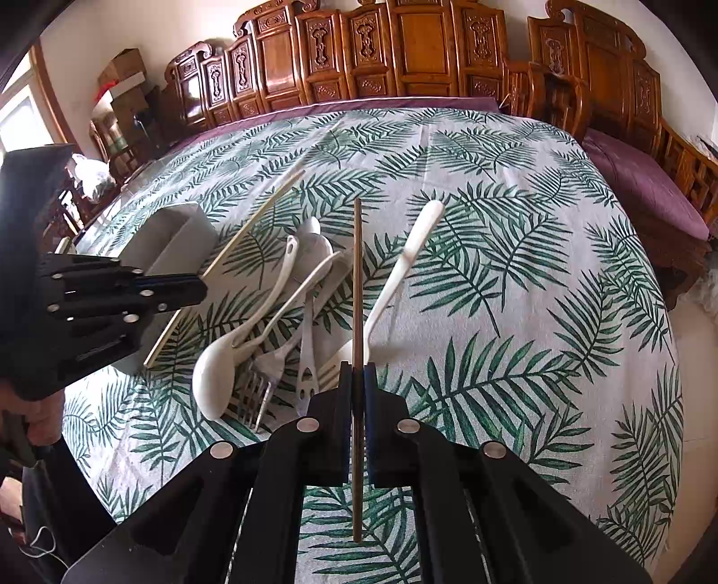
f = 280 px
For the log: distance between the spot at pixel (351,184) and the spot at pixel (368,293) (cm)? 17 cm
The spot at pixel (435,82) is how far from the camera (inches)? 33 in
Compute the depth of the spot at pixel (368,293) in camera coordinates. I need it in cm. 22 cm
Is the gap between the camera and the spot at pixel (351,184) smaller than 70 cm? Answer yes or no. Yes
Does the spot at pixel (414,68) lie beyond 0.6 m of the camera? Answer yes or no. Yes
